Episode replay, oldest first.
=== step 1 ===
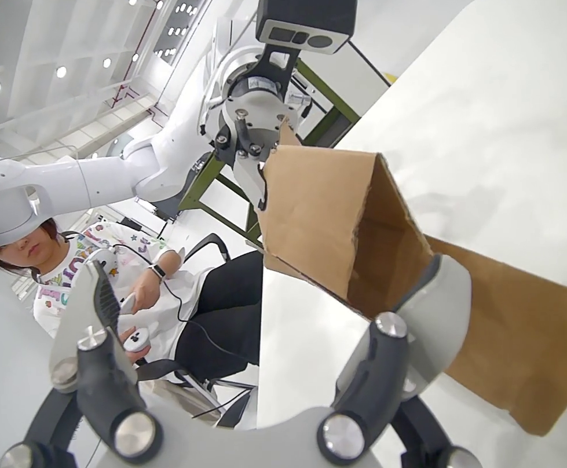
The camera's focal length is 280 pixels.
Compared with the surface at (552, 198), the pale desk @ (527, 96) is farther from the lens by 6 centimetres.
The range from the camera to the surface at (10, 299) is 32 centimetres.
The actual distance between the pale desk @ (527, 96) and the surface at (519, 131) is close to 5 centimetres.
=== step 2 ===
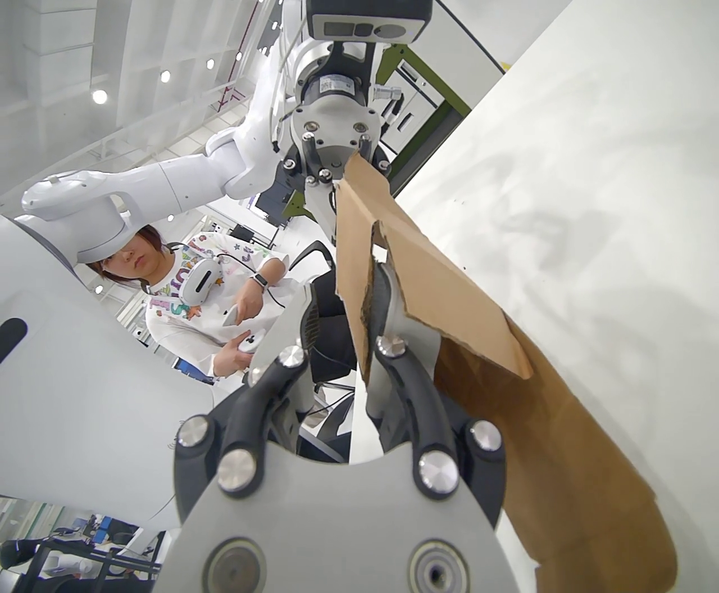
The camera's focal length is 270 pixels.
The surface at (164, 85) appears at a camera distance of 412 centimetres.
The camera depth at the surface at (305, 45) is 23 centimetres.
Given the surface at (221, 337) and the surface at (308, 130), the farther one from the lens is the surface at (221, 337).
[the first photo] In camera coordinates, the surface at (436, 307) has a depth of 8 centimetres.
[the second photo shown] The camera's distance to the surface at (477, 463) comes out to 6 centimetres.
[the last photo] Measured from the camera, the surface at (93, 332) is 31 centimetres away.
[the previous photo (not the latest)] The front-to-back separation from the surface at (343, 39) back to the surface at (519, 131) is 8 centimetres.
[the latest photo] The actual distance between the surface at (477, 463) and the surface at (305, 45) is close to 31 centimetres.
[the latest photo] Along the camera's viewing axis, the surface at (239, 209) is 480 centimetres out.
